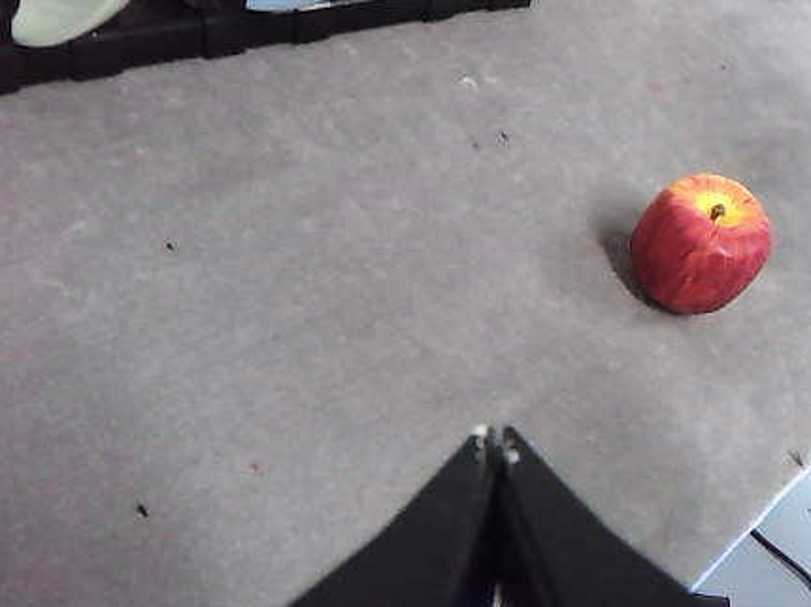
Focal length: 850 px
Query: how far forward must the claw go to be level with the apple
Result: The apple is 11.7 in ahead.
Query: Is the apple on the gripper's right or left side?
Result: Right, as far as I can tell.
